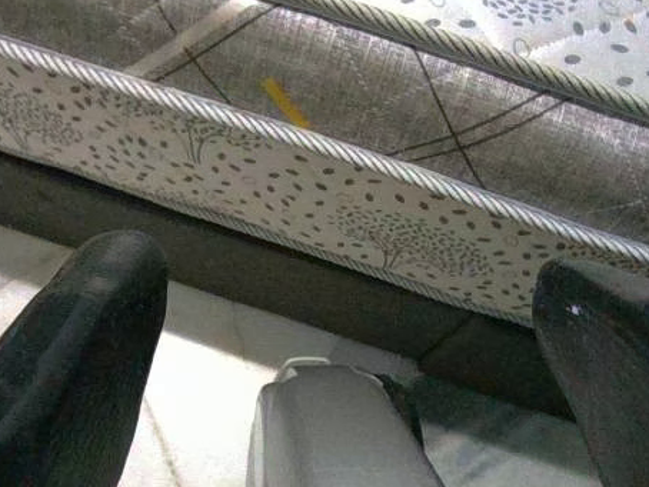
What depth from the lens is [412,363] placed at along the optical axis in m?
0.632

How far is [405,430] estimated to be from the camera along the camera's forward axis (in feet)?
0.819

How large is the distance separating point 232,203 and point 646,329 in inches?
14.26

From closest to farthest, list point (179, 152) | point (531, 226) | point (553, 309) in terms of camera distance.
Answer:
point (553, 309)
point (531, 226)
point (179, 152)

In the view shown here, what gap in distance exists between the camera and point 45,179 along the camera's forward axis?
0.495m

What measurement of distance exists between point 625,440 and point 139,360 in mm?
67

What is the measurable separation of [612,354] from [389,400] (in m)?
0.217

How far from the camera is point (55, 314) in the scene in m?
0.068

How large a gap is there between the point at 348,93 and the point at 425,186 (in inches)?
2.62

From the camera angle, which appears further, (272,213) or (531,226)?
(272,213)

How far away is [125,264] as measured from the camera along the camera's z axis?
81 mm

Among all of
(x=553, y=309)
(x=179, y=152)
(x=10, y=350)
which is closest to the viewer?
(x=10, y=350)

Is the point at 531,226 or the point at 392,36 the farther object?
the point at 531,226

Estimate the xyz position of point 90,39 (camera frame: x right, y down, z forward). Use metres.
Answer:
(-0.128, -0.111, 0.313)

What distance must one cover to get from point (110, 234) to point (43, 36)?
11.28 inches

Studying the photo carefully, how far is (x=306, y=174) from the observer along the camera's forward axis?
1.137ft

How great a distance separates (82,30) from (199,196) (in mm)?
145

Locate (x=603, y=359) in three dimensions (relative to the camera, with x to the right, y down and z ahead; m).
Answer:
(0.038, 0.016, 0.080)

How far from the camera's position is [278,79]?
297 millimetres

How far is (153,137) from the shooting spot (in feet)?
1.198

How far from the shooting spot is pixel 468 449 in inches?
23.98

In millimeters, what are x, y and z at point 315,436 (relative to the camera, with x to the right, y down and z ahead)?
(-4, 79, 237)

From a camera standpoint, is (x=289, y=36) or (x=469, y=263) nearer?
(x=289, y=36)
